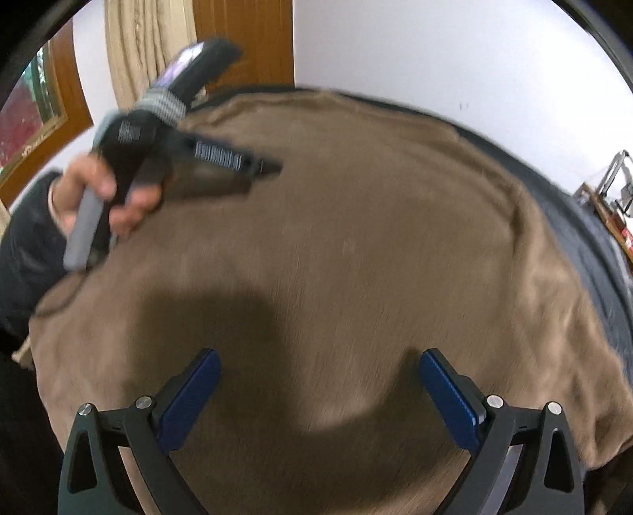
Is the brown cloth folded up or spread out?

The brown cloth is spread out.

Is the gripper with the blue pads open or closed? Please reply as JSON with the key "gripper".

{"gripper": "open"}

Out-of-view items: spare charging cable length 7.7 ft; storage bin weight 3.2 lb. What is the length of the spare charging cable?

The spare charging cable is 7.7 ft long.

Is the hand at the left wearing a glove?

No, the hand is bare.

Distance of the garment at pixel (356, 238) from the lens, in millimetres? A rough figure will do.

The garment at pixel (356, 238) has a depth from the camera of 164 mm.

